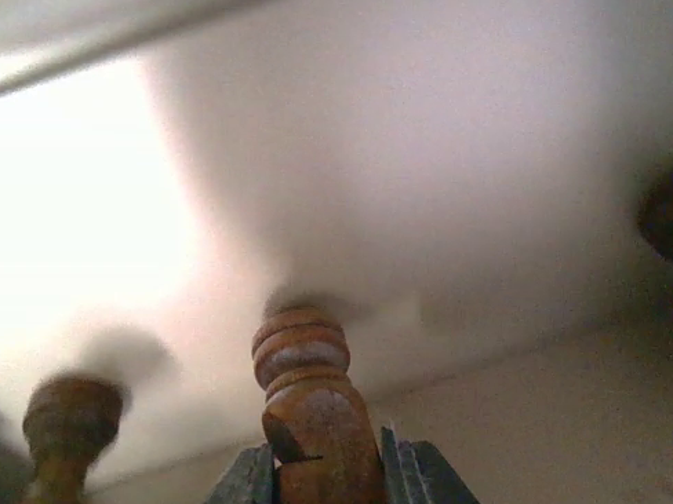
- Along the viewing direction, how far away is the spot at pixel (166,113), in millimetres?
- about 84 millimetres
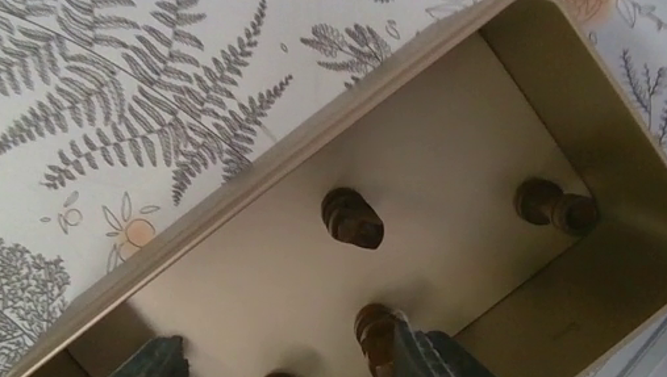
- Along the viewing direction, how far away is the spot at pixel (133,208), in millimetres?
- about 200 millimetres
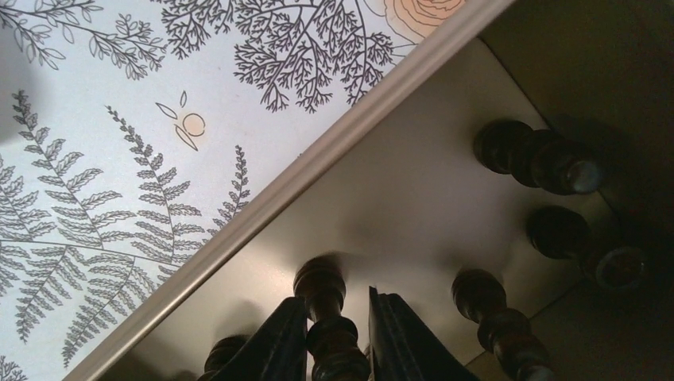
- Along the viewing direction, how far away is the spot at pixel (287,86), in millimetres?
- about 107 millimetres
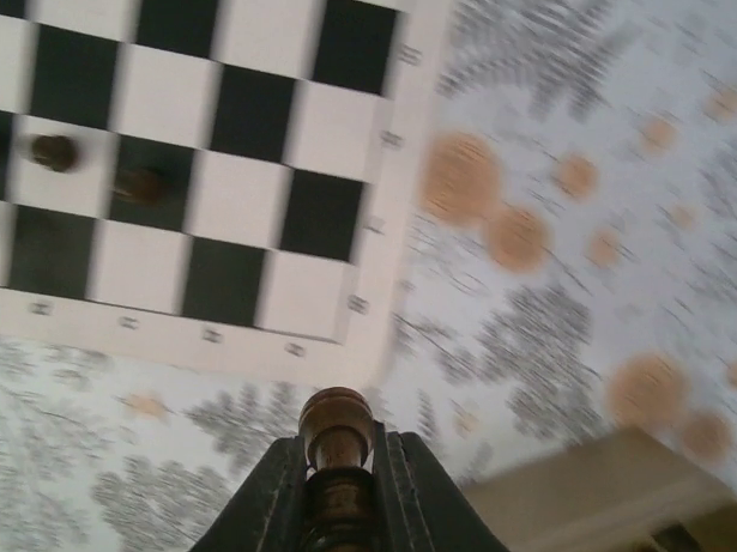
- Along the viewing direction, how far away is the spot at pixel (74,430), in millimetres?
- about 225 millimetres
